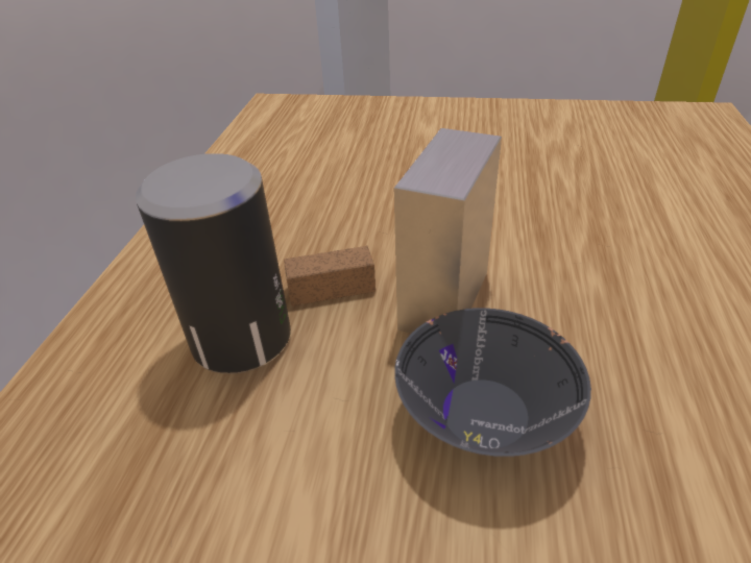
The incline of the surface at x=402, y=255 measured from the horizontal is 90°.
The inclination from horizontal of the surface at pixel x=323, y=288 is 90°.
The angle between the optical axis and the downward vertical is 51°.
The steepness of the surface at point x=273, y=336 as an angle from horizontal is 90°.
